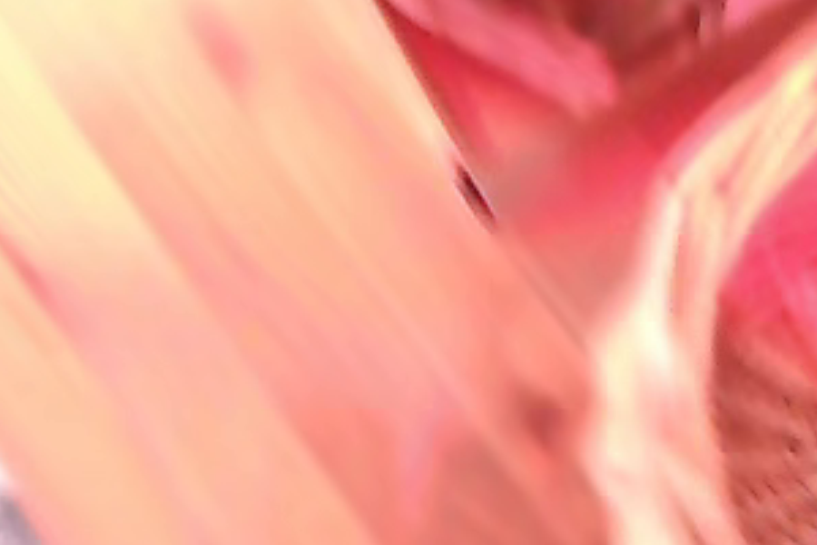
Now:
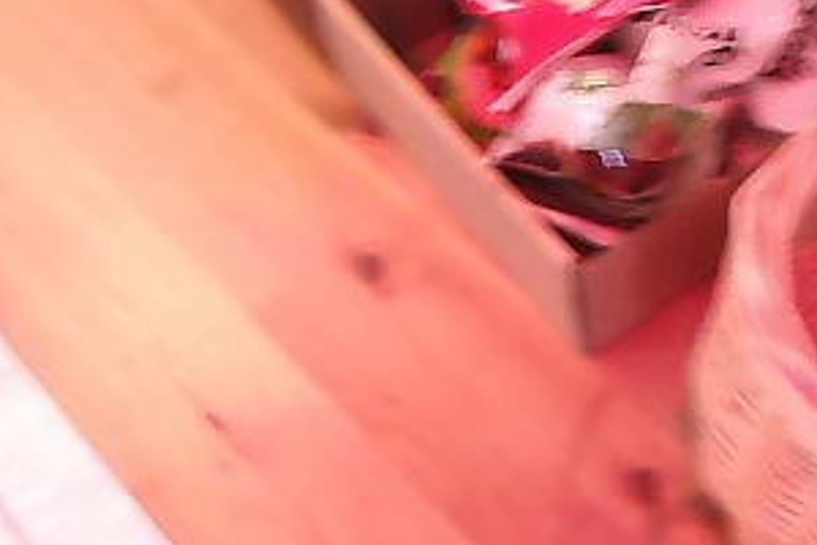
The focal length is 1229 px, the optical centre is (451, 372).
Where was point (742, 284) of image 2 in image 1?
[643, 344]
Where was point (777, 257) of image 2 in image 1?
[701, 309]
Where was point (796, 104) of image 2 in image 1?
out of view
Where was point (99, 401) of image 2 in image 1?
out of view
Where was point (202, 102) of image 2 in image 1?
out of view
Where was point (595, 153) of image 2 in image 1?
out of view
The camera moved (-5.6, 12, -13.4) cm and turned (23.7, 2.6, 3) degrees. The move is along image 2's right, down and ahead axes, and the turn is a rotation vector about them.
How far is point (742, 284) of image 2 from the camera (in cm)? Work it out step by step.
In image 1: (643, 344)
Lens distortion: small
Corrected for the turn = (643, 344) rotated by (-23.7, -2.6, -3) degrees = (611, 867)
Parallax in y = 867 - 284 = 583 px
Pixels from centre = 867 - 372 = 495 px
Depth = (focal length * move down - pixels from centre * move ahead) / parallax = (1229 * 12 - 495 * (-13.4)) / 583 = (14748 - (-6633)) / 583 = 21381 / 583 = 36.7 cm
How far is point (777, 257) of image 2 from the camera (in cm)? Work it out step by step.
In image 1: (701, 309)
Lens distortion: small
Corrected for the turn = (701, 309) rotated by (-23.7, -2.6, -3) degrees = (667, 823)
Parallax in y = 823 - 257 = 566 px
Pixels from centre = 823 - 372 = 451 px
Depth = (focal length * move down - pixels from centre * move ahead) / parallax = (1229 * 12 - 451 * (-13.4)) / 566 = (14748 - (-6043.4)) / 566 = 20791.4 / 566 = 36.7 cm
